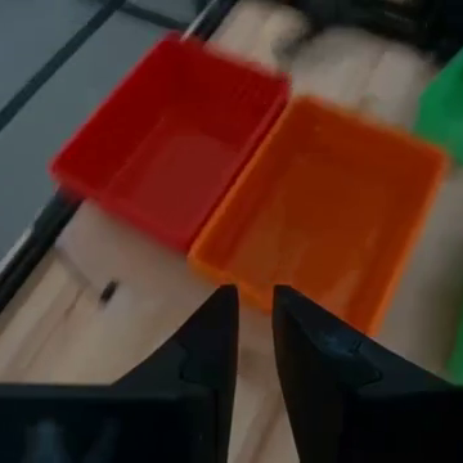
Which side edge of the image is the orange basket at (313, 229) close to, right or left?
1) left 2) right
-> 2
When the red basket at (152, 160) is dragged toward the photo's centre, which side of it trails, left or right?
1) left 2) right
-> 1
With col = int(2 * x / width), which index would the red basket at (152, 160) get, column 1 or column 0?
1) column 0 2) column 1
-> 1
